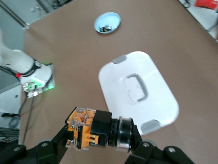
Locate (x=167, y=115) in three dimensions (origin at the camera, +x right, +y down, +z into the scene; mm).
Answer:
(198, 113, 452)

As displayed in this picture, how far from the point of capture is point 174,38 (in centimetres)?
73.3

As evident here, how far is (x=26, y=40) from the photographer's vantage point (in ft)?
3.812

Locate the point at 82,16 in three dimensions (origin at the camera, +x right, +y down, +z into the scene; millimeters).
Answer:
(-221, -530, 1055)

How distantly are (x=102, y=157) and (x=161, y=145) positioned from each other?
0.867ft

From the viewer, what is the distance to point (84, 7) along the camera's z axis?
1.099m

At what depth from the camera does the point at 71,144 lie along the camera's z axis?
0.126 metres

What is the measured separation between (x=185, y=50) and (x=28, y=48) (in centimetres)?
116.3

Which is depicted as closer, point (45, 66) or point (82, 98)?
point (82, 98)

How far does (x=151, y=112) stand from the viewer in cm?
47.0

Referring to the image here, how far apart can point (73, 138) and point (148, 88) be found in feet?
1.398

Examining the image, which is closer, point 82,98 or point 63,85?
point 82,98

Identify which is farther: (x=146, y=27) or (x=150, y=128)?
(x=146, y=27)

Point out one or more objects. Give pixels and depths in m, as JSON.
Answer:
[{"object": "switch", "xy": [96, 131], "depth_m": 0.121}]

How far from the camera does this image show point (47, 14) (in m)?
1.222

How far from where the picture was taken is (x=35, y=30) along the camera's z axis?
117.9cm

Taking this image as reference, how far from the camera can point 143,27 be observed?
0.830 m
